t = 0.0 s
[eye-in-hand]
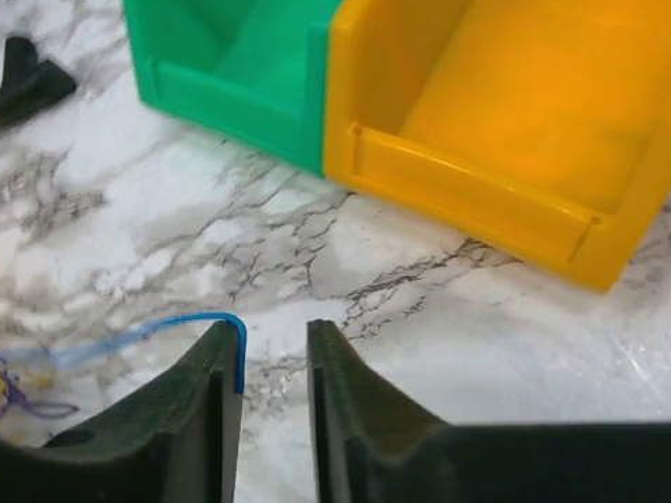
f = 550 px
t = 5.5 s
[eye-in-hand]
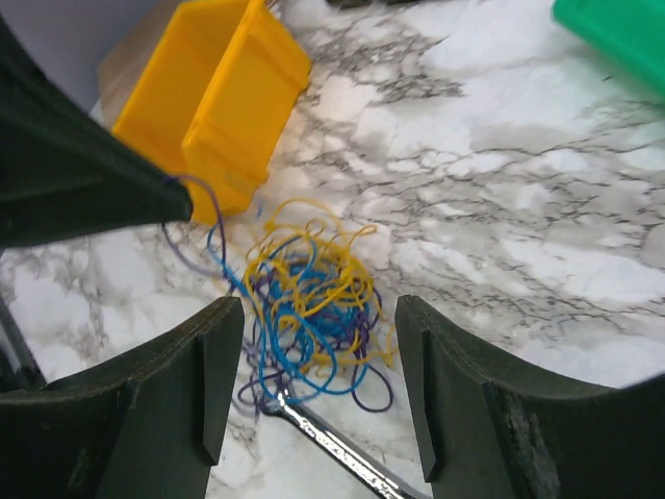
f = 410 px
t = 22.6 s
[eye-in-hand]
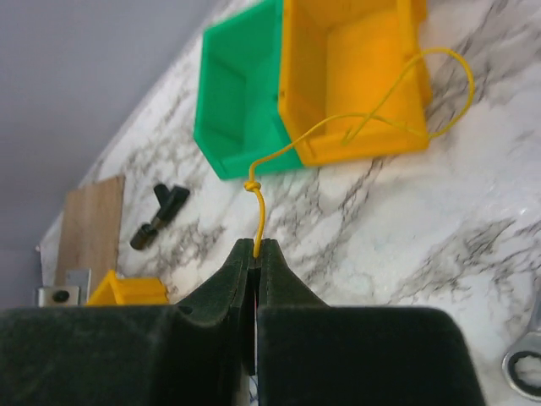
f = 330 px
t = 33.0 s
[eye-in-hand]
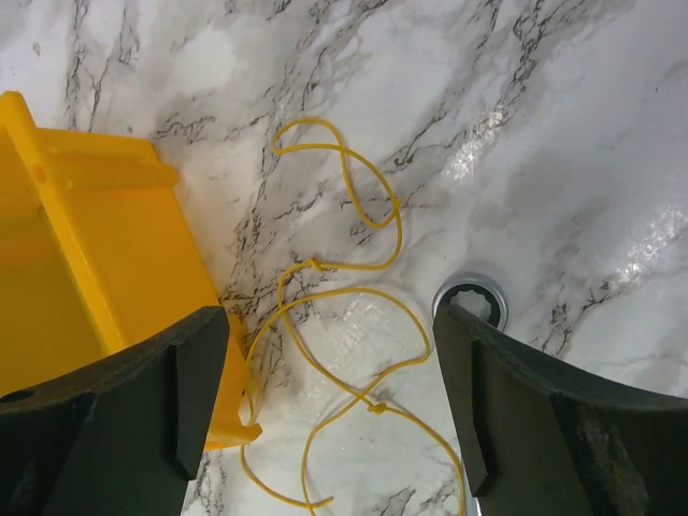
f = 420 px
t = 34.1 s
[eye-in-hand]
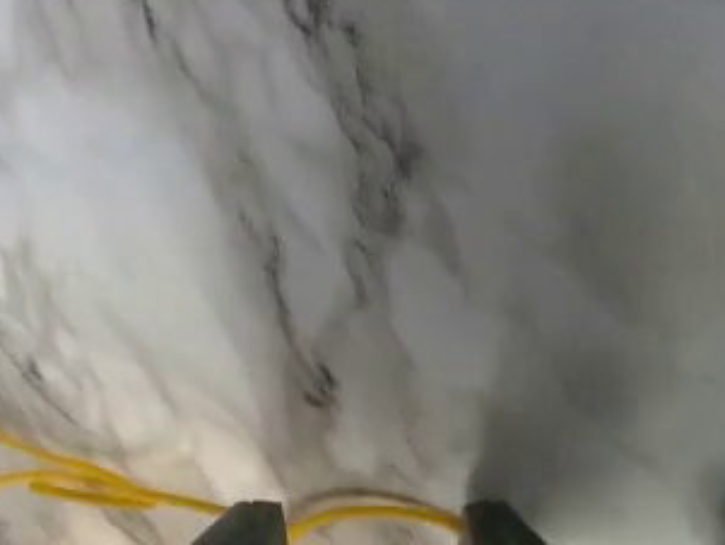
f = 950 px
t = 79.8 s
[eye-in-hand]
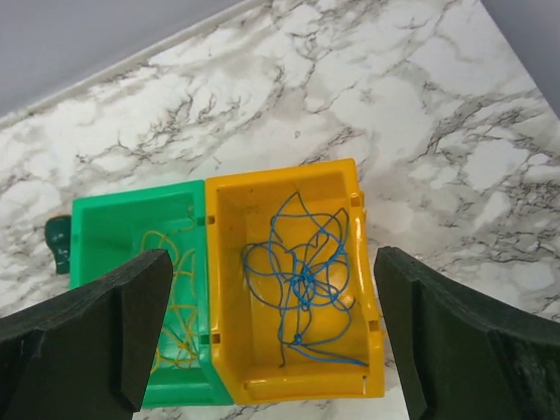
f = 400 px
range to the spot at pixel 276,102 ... 41.0 centimetres
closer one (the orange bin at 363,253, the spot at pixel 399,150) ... The orange bin at 363,253
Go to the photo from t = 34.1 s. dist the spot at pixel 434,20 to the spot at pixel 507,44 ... 0.8 centimetres
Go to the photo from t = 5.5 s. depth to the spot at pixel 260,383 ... 26.9 centimetres
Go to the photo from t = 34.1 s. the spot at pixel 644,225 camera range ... 10.6 centimetres
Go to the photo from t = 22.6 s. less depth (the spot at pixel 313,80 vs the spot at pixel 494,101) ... The spot at pixel 494,101
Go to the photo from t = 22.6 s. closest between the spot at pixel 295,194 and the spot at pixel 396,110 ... The spot at pixel 396,110
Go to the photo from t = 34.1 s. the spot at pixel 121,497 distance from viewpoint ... 18.2 centimetres
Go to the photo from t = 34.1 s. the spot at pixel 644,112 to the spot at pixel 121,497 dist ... 12.8 centimetres
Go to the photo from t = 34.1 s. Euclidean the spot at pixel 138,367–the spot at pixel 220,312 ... 2.4 centimetres
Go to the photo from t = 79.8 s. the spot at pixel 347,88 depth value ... 39.6 centimetres
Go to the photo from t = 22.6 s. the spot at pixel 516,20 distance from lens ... 27.5 centimetres
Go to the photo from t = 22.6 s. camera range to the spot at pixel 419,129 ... 26.6 centimetres
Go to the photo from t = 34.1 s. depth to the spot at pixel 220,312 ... 14.1 centimetres
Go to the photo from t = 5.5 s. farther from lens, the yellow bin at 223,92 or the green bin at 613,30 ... The yellow bin
